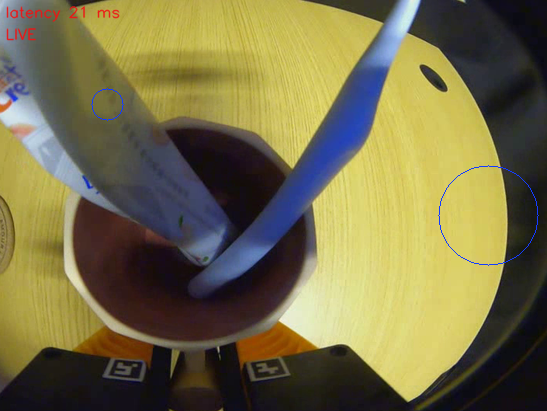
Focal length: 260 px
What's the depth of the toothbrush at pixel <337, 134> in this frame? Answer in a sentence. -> In this image, the depth of the toothbrush at pixel <337, 134> is roughly 5.0 cm.
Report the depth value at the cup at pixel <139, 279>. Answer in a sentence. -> The range from the camera to the cup at pixel <139, 279> is 8.8 cm.
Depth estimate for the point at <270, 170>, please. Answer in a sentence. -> Measured from the camera, the point at <270, 170> is 8.0 cm away.
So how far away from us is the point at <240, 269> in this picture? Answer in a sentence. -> The depth of the point at <240, 269> is 8.1 cm.
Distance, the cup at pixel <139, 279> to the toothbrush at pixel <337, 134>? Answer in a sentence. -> The distance from the cup at pixel <139, 279> to the toothbrush at pixel <337, 134> is 9.3 cm.
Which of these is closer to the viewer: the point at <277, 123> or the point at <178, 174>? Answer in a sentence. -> Comparing the point at <277, 123> and the point at <178, 174>, the smaller distance from the camera belongs to the point at <178, 174>.
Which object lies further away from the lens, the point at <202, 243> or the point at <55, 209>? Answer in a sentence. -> Depth comparison of the point at <202, 243> and the point at <55, 209>: the farther is the point at <55, 209>.
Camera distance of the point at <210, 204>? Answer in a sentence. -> From where the picture was taken, the point at <210, 204> is about 7.6 cm away.
